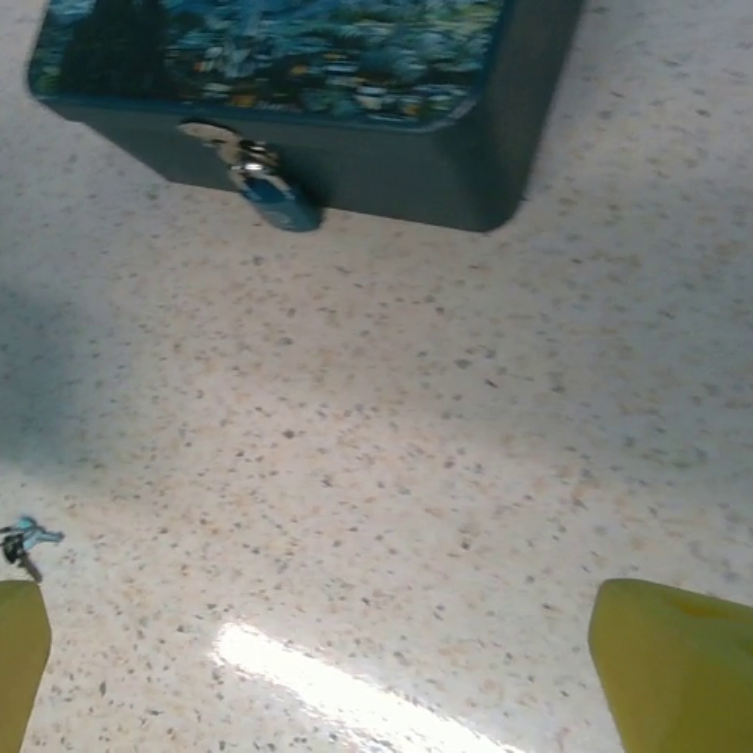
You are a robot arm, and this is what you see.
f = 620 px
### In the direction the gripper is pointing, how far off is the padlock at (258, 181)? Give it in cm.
16.0 cm

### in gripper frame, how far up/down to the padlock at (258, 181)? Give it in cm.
up 4.0 cm

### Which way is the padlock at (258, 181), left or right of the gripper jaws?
left

